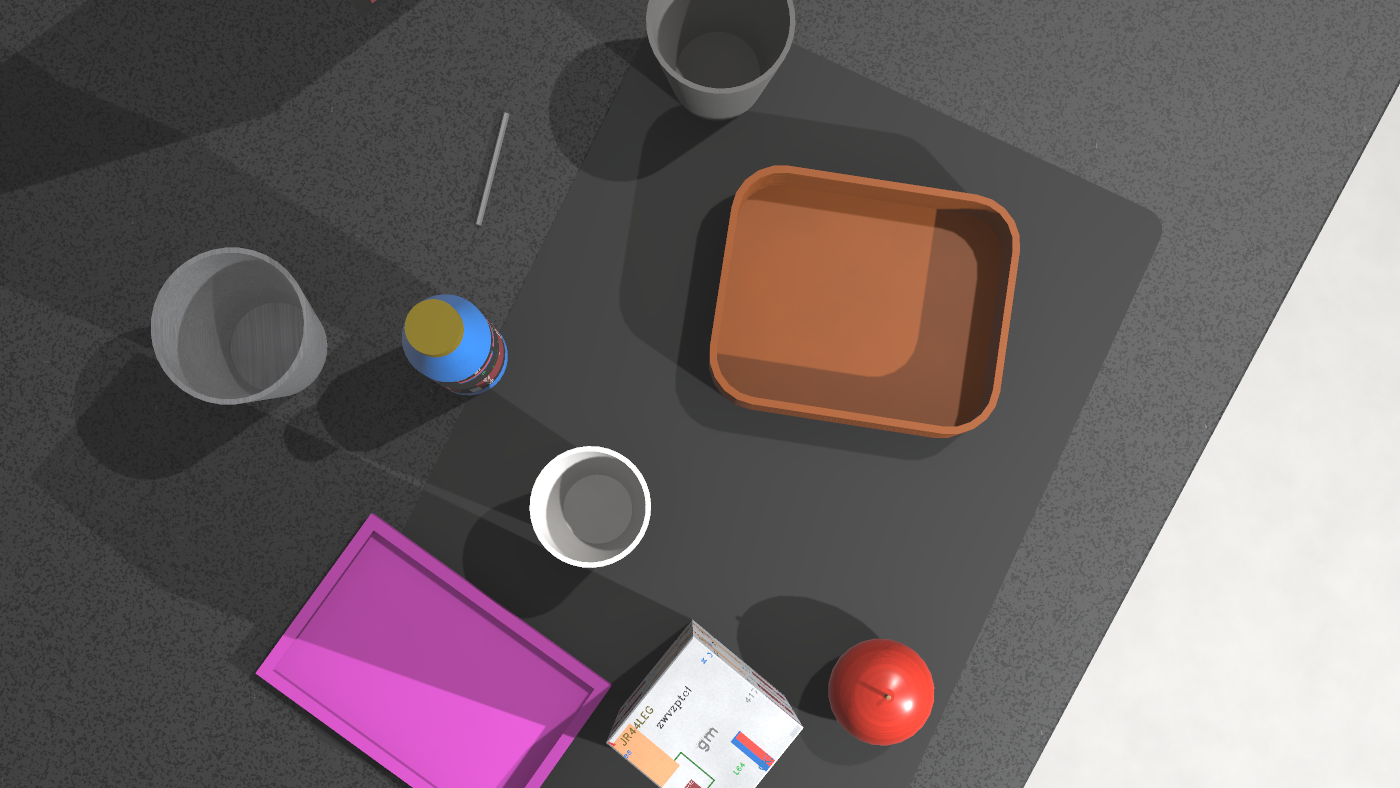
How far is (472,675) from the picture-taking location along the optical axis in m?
1.046

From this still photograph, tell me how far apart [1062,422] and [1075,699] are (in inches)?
34.49

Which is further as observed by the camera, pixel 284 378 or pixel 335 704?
pixel 335 704

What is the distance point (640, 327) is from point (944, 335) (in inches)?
7.44

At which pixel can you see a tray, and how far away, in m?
(430,671), 1.046 m

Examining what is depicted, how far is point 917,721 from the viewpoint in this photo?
1.001 meters

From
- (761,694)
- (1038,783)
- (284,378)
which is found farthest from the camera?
(1038,783)

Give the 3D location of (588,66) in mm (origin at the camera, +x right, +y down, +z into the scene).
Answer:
(-70, -207, 1082)

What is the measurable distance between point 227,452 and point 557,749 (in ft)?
0.898

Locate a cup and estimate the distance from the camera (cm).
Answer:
[590, 506], 105.4 cm

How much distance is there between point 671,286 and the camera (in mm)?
1070

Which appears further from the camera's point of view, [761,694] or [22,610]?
[22,610]

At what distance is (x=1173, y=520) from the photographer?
1.878 metres

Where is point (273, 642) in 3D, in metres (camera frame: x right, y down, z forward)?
(-0.261, 0.152, 1.050)

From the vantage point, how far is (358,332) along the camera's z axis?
3.500ft

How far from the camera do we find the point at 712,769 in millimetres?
867

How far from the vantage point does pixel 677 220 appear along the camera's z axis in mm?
1073

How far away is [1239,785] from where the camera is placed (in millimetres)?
1854

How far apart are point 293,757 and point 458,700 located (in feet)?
0.349
